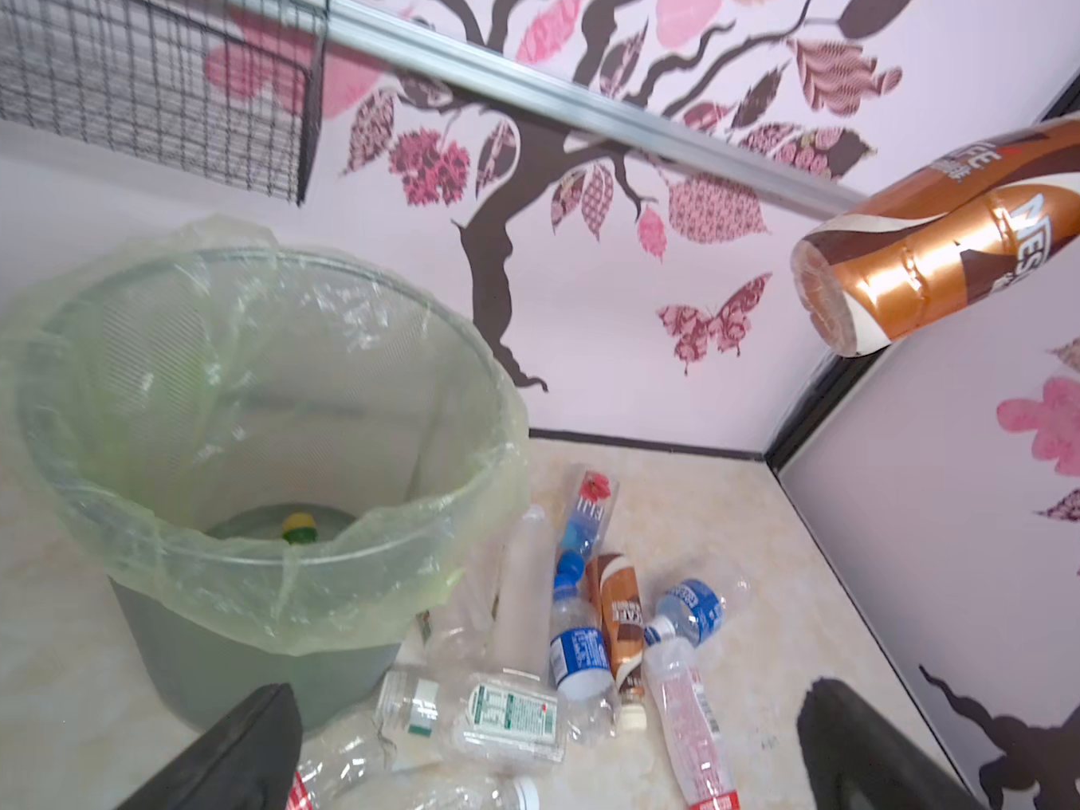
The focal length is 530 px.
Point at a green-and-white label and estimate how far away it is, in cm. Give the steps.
Position in the image: (508, 714)
Endpoints: (468, 705), (557, 720)
Apparent size = √((557 − 468)² + (720 − 705)²) = 90 px
True size ≈ 7.7 cm
Distance = focal length × true size ÷ apparent size = 530 × 7.7 ÷ 90 = 45.3 cm
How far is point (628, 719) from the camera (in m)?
0.52
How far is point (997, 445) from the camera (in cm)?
70.3
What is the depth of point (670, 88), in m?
0.57
